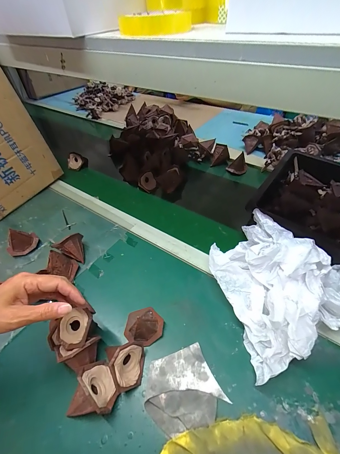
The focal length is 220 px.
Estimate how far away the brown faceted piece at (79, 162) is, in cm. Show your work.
Edge pixels: (67, 161), (88, 161)
True size: about 7.2 cm
Apparent size = 88 - 67 = 21 px
Distance = focal length * true size / apparent size = 220 * 7.2 / 21 = 75.4 cm
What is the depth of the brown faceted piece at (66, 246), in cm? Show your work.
Edge pixels: (52, 247), (83, 247)
True size: about 7.0 cm
Apparent size = 83 - 52 = 31 px
Distance = focal length * true size / apparent size = 220 * 7.0 / 31 = 49.7 cm
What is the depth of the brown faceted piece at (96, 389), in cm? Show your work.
Edge pixels: (99, 362), (99, 414)
True size: about 7.4 cm
Apparent size = 414 - 362 = 52 px
Distance = focal length * true size / apparent size = 220 * 7.4 / 52 = 31.3 cm
